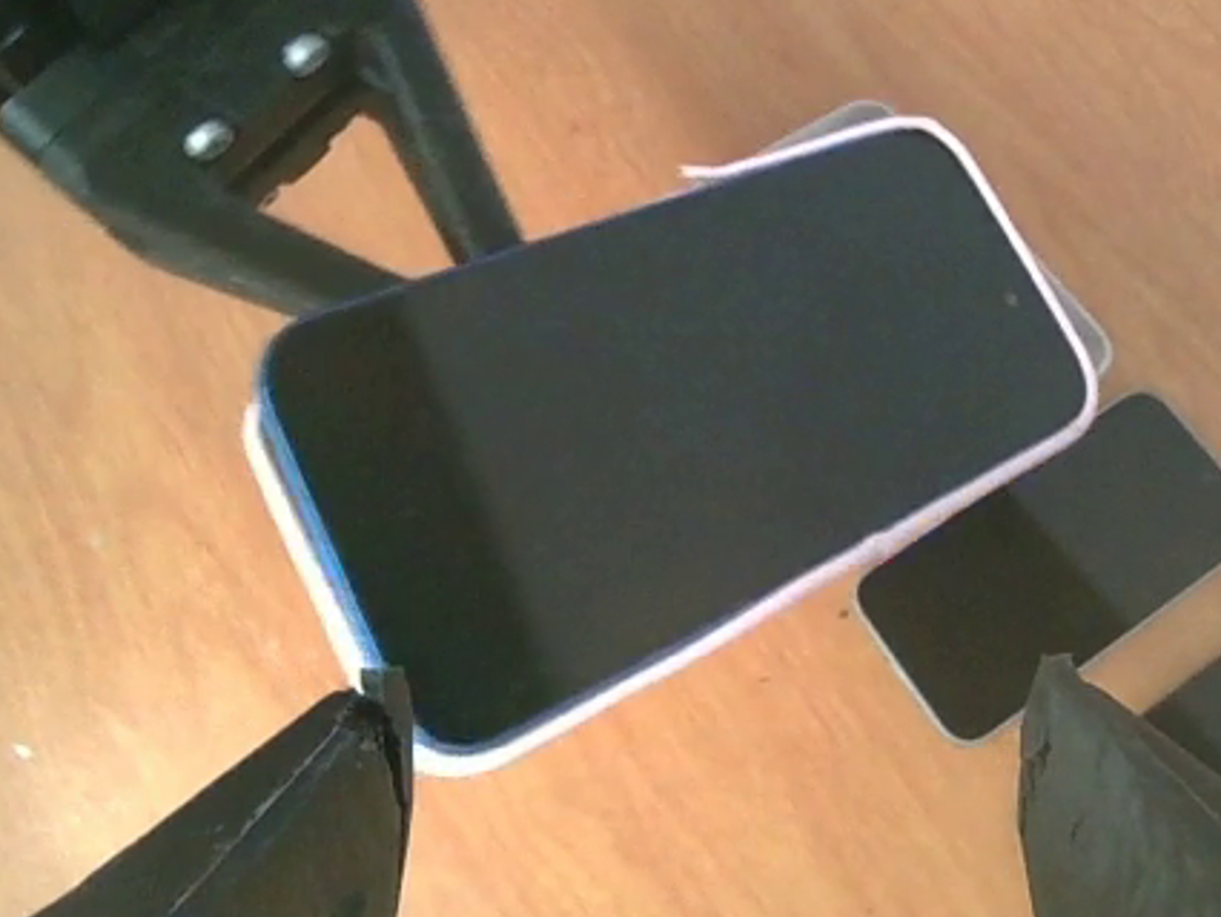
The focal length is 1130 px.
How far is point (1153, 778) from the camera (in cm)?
7.1
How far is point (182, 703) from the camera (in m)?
0.40
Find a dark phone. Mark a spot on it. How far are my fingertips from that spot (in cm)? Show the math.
Where the fingertips would meet: pixel (710, 749), depth ≈ 9.5 cm
Dark phone: pixel (1070, 557), depth ≈ 41.1 cm
Ahead = object depth − fingertip depth = 41.1 − 9.5 = 31.6 cm
Right of the fingertips ≈ 13.4 cm
Down from the fingertips ≈ 4.2 cm
Distance = √(ahead² + right² + down²) = √(31.6² + 13.4² + 4.2²) = 34.6 cm
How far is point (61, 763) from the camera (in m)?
0.39
